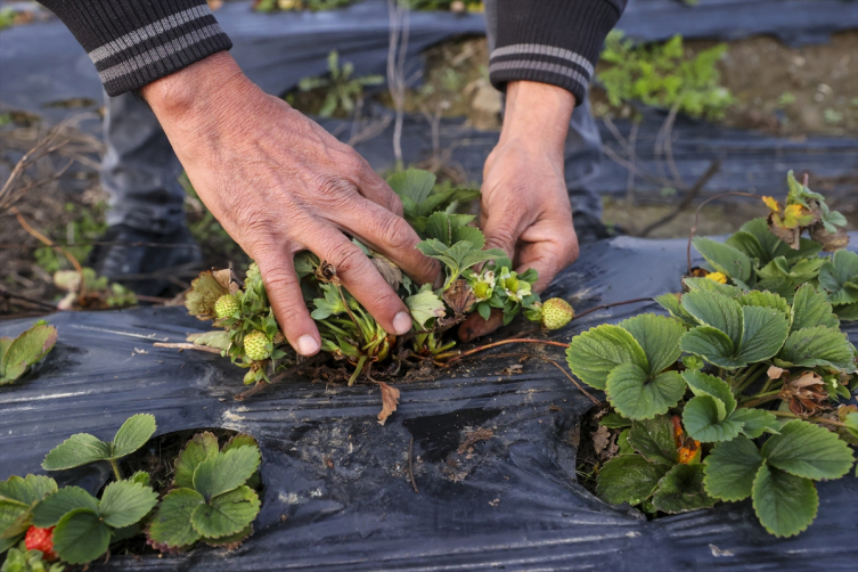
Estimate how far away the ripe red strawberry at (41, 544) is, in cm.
59.7
